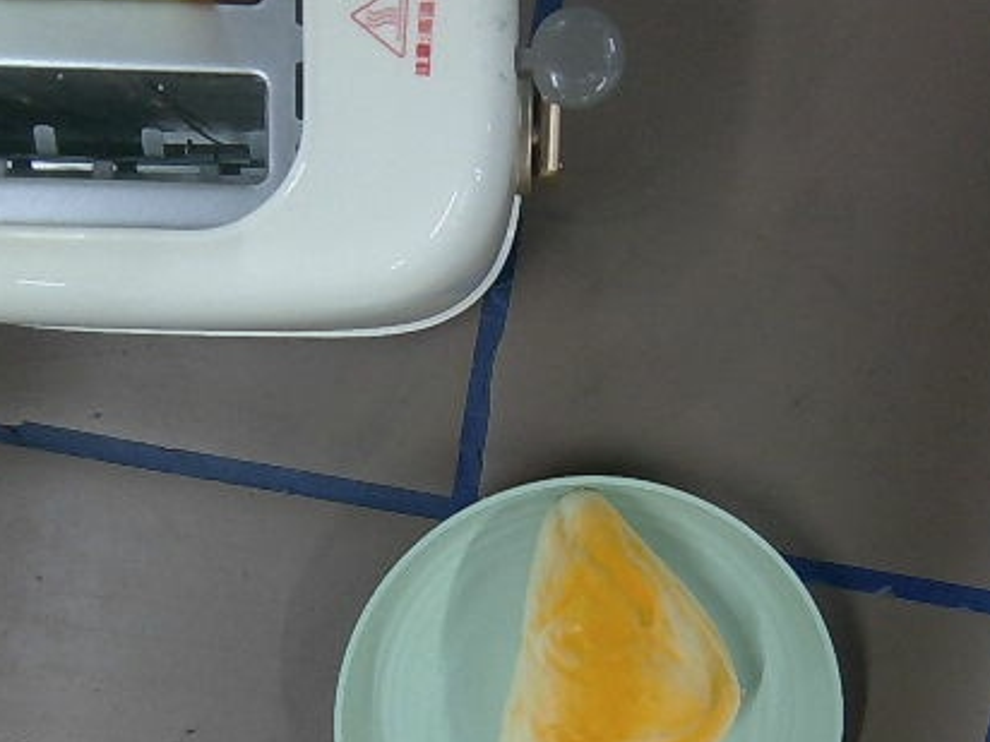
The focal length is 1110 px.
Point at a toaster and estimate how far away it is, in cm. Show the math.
Pixel: (311, 157)
Edge pixels: (158, 1), (158, 330)
Apparent span = 330 - 1 = 329 px
True span ~ 7.9 cm
Distance = focal length * true span / apparent span = 1110 * 7.9 / 329 = 26.7 cm
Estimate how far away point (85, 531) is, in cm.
44.0
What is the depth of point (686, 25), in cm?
41.8
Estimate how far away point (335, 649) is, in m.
0.450
